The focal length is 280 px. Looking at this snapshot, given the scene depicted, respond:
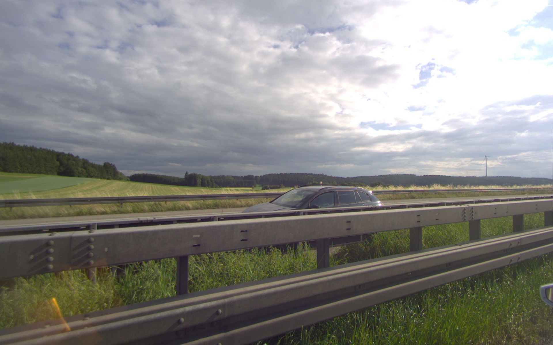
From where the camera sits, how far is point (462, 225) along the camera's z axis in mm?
5291

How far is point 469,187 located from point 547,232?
30150 millimetres

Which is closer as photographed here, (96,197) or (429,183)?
(96,197)

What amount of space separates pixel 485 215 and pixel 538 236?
4.04ft

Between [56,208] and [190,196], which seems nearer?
[56,208]

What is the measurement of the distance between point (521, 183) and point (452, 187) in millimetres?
16758

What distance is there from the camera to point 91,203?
1310cm

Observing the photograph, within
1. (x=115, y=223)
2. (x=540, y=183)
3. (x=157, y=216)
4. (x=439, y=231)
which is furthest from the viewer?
(x=540, y=183)

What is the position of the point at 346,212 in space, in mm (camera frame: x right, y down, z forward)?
(1290, 692, 5388)

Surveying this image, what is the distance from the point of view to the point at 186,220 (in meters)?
10.3

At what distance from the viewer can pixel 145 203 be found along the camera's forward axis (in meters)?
14.1

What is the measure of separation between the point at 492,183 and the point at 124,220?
39.9 m

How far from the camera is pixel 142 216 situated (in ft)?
36.4

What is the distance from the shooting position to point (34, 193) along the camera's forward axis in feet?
41.4

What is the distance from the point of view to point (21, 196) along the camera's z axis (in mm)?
11848

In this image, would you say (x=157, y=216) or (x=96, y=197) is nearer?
(x=157, y=216)

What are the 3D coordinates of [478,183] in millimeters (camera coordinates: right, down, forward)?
(23652, 1003, 33608)

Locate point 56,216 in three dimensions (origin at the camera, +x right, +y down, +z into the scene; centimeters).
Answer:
(-897, 162, 1145)

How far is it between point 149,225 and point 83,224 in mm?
2239

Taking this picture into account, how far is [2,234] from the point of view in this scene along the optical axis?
771cm

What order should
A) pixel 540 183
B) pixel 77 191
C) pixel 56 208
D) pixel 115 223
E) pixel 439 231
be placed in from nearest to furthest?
pixel 439 231 → pixel 115 223 → pixel 56 208 → pixel 77 191 → pixel 540 183

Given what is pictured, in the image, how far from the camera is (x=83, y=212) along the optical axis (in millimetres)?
12544

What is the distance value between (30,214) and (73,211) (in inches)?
56.6
